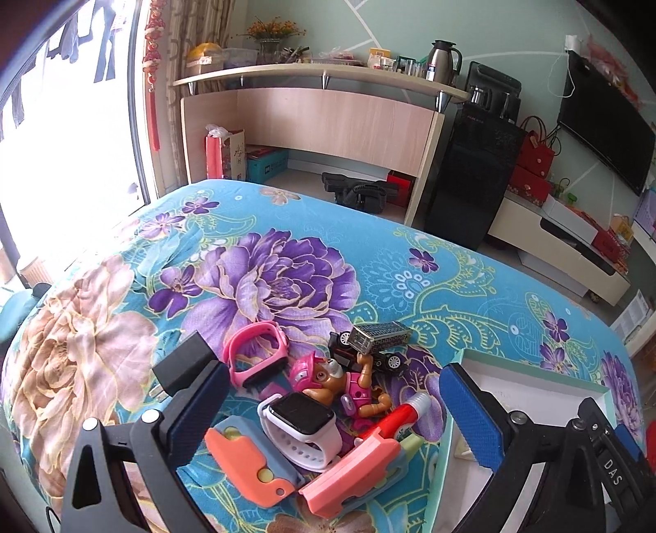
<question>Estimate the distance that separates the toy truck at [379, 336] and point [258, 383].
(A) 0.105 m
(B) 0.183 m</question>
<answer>A</answer>
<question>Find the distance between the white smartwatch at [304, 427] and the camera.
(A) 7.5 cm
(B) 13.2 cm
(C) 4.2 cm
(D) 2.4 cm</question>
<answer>B</answer>
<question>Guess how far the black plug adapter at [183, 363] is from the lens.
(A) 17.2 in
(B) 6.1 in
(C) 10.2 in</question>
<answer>B</answer>
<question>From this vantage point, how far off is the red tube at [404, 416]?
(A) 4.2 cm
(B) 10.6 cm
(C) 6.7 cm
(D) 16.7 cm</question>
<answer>D</answer>
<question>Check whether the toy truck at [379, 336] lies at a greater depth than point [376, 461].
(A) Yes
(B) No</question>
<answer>A</answer>
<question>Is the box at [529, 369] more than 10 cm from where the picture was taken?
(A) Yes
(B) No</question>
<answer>A</answer>
